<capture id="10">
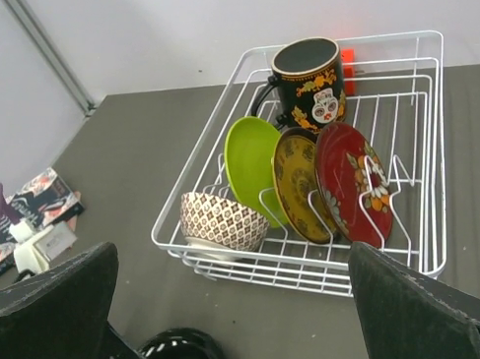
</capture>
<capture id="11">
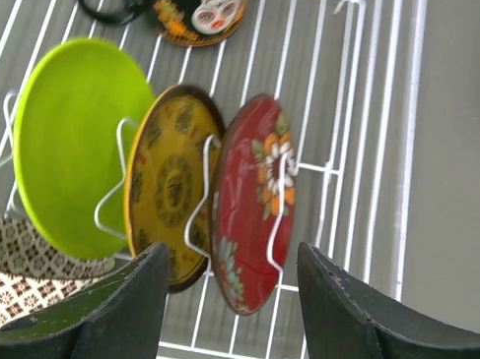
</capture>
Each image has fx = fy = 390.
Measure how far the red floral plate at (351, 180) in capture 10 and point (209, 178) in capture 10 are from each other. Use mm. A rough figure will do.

Best guess: 271 mm.

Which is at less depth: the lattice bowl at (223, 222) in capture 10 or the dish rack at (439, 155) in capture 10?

The lattice bowl, I think.

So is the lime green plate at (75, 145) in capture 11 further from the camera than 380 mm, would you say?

no

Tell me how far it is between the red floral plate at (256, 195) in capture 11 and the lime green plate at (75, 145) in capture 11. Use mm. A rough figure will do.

Somewhere around 126 mm.

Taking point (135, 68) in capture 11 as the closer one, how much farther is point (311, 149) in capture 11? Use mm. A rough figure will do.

Depth difference is 88 mm.

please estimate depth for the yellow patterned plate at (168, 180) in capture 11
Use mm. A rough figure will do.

272 mm.

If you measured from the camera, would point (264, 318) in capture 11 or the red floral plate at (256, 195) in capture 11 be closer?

the red floral plate at (256, 195) in capture 11

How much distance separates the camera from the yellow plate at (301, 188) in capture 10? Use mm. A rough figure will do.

491 mm from the camera.

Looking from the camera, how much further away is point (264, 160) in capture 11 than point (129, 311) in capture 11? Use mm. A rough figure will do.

195 mm behind.

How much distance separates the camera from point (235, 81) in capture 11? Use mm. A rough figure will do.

Somewhere near 388 mm.

